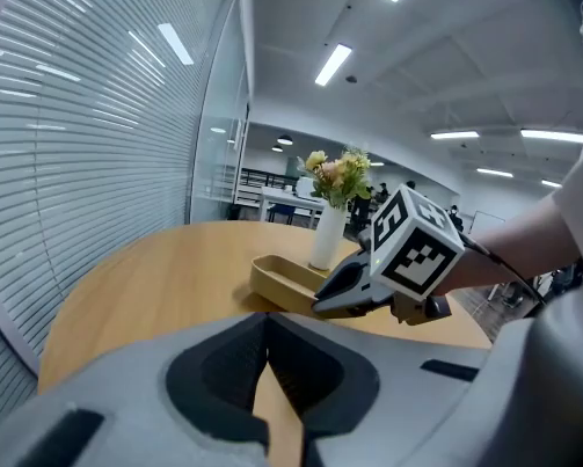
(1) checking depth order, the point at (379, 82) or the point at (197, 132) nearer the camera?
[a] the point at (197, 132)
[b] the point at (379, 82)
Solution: a
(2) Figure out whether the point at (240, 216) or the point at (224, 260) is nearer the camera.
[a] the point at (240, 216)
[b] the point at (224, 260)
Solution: b
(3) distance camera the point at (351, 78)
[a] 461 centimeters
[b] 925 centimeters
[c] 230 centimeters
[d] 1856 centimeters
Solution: c
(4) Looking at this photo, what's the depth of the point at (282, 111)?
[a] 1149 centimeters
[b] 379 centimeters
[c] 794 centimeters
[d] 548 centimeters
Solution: b
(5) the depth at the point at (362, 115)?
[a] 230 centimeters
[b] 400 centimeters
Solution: b
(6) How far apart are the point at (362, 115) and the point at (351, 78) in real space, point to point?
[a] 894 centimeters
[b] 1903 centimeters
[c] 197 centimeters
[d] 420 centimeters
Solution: c
